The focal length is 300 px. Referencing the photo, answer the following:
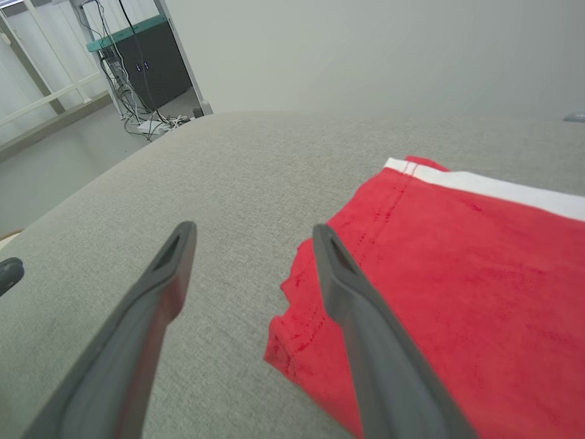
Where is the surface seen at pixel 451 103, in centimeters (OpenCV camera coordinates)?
(29.7, -21.8, 58.7)

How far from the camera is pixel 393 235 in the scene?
15.7 centimetres

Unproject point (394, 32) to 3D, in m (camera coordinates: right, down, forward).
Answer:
(0.188, -0.347, 0.566)

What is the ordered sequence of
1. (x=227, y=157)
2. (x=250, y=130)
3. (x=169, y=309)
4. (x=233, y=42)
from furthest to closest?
(x=233, y=42)
(x=250, y=130)
(x=227, y=157)
(x=169, y=309)

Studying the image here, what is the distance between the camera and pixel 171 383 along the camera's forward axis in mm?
161

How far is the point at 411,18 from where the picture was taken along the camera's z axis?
53.7cm

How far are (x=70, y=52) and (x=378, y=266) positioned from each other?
2.724 m

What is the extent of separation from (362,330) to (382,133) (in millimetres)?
296

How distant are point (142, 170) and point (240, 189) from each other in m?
0.191

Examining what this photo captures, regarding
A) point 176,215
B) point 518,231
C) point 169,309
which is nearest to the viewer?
point 169,309

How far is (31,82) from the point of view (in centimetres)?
184.5

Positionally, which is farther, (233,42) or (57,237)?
(233,42)

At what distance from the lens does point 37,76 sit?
184.9 centimetres

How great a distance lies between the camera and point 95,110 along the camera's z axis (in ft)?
7.150

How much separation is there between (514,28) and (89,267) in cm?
66.0

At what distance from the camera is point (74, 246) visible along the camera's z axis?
28.6cm

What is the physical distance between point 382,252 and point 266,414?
0.314 ft

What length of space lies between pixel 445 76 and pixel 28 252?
700 millimetres

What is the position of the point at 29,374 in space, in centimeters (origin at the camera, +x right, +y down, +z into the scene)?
(-18.5, 11.0, 18.7)

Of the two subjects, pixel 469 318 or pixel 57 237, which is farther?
pixel 57 237

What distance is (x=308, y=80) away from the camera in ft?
2.403

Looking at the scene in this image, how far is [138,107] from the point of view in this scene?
163.6 centimetres

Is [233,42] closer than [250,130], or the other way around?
[250,130]
